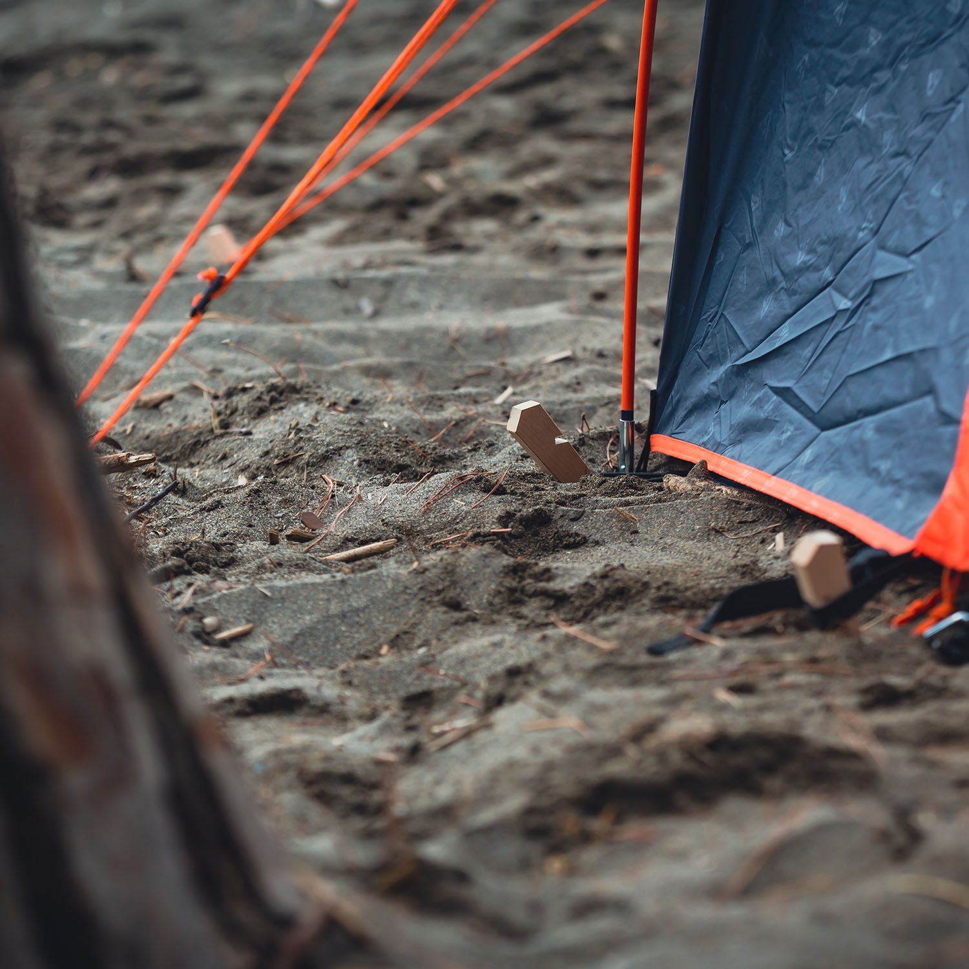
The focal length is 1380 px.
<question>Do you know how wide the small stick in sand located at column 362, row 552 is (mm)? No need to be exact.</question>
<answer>9 millimeters</answer>
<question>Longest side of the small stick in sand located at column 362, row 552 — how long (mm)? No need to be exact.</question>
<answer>57 millimeters</answer>
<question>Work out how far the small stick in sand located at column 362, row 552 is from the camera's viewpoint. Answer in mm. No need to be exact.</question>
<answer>1021 millimeters</answer>
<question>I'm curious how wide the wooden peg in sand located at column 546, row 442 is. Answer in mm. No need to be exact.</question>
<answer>30 millimeters</answer>
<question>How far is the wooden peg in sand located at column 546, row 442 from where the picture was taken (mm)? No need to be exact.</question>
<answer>1118 millimeters</answer>
